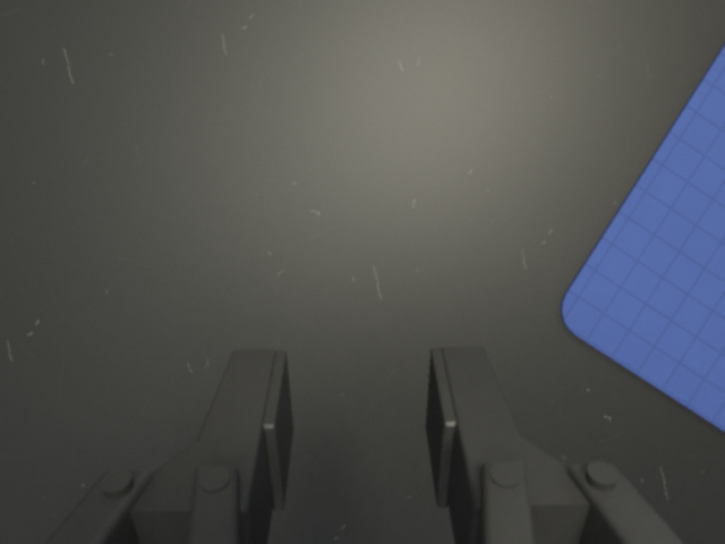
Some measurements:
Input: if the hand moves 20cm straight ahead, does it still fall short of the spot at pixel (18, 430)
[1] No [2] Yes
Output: [1] No
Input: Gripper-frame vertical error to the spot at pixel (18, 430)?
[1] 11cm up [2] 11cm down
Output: [2] 11cm down
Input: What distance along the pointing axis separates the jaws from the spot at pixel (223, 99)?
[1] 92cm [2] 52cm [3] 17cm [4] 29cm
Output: [3] 17cm
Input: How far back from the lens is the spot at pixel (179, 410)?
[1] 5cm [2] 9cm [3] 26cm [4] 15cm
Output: [3] 26cm
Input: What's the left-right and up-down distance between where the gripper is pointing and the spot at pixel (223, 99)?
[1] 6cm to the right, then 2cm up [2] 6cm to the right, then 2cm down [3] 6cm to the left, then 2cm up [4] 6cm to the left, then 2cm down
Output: [3] 6cm to the left, then 2cm up
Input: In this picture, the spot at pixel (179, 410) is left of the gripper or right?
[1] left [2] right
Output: [1] left
